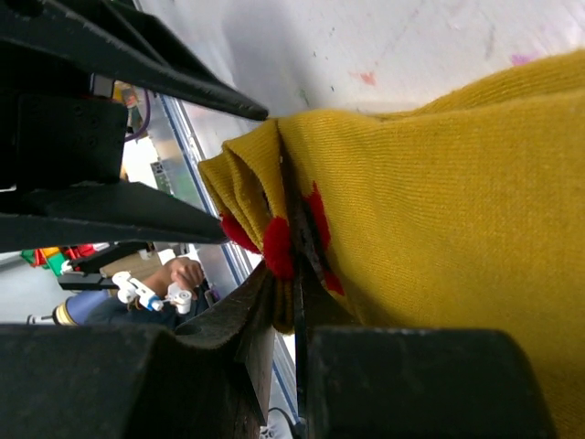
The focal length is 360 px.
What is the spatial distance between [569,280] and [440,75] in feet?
0.148

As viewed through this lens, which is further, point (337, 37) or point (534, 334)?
point (337, 37)

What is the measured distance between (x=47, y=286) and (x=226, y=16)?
3.708 meters

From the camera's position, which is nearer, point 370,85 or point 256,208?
point 370,85

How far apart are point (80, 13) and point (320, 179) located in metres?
0.115

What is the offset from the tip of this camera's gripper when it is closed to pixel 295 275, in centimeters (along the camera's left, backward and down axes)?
(-0.4, 3.0, 0.1)

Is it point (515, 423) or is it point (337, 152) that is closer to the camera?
point (515, 423)

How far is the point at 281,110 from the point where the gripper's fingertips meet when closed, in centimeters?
6.3

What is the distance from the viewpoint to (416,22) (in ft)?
0.244

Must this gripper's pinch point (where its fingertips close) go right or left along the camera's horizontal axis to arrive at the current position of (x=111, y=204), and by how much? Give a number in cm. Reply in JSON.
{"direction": "left", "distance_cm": 7.4}

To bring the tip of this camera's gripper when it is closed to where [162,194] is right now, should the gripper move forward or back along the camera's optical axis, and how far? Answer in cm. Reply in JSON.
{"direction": "forward", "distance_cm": 2.8}

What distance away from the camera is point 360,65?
0.095 m

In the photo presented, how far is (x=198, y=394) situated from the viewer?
0.144ft

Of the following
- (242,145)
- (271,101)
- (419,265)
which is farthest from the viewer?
(271,101)

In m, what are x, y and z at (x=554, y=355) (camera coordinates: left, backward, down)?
(-0.044, -0.061, 0.024)

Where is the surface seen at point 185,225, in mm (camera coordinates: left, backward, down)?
(49, -152, 3)

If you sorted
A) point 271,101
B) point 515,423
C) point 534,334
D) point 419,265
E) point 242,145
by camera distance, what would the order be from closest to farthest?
point 515,423
point 534,334
point 419,265
point 242,145
point 271,101

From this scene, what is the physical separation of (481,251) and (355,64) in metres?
0.060

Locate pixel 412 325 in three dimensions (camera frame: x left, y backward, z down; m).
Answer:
(-0.030, -0.096, 0.029)

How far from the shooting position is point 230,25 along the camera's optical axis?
0.168m

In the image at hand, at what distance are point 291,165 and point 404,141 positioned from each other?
0.062m

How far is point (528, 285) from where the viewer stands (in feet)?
0.197

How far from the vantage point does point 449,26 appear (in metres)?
0.068

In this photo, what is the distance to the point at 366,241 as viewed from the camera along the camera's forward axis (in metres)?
0.101

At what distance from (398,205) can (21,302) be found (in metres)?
3.829

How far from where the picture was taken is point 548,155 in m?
0.051

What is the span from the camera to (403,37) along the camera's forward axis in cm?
7.9
